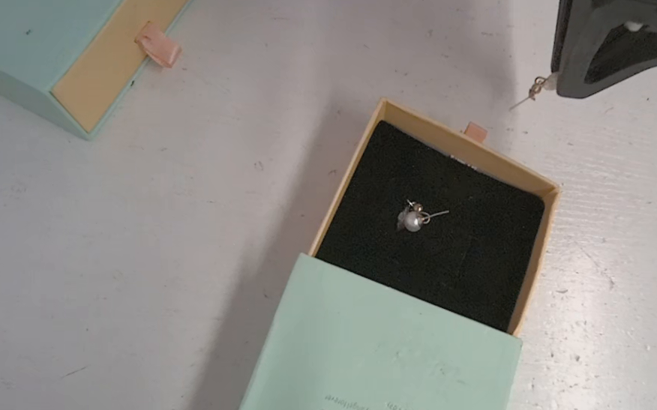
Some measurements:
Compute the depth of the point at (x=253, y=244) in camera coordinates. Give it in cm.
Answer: Approx. 21.8 centimeters
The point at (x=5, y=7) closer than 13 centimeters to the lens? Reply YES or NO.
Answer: NO
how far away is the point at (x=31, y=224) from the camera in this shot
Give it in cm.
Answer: Approx. 21.4 centimeters
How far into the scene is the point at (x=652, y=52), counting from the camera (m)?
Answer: Approx. 0.169 meters
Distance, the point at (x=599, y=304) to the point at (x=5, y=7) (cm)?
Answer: Approx. 26.5 centimeters
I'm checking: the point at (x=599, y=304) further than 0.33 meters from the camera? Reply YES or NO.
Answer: NO
